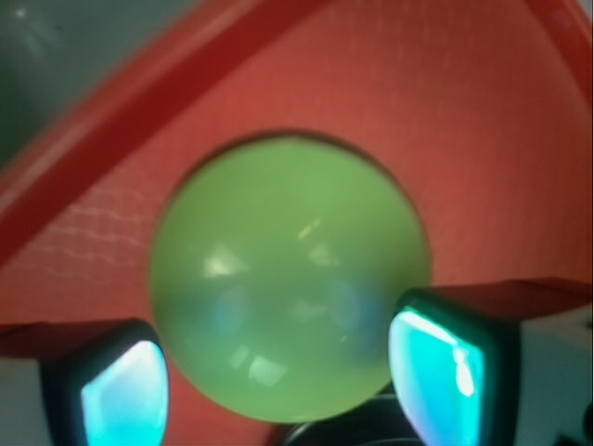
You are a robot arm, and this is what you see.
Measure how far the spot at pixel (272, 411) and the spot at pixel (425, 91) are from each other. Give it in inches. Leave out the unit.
4.2

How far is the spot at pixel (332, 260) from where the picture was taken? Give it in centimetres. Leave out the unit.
7.4

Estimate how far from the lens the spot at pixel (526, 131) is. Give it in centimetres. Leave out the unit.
10.0

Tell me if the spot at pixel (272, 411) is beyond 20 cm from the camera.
No

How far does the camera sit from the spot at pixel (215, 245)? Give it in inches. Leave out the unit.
2.9

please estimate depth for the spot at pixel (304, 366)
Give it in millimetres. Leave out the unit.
76

